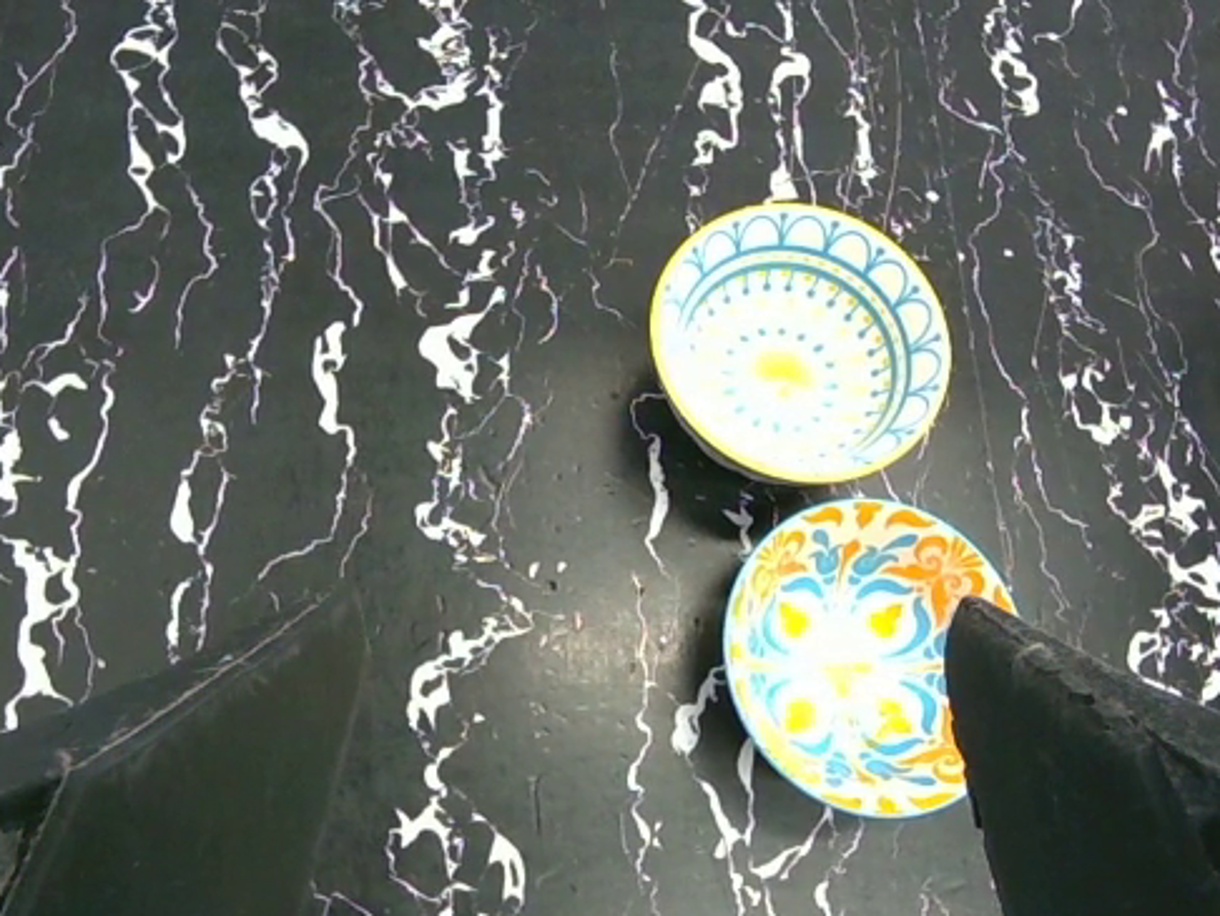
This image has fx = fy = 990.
Along the camera's viewing axis, the bowl located at 799,332 is 17.3 in out.
The bowl located at 799,332 is roughly 4.7 in across.
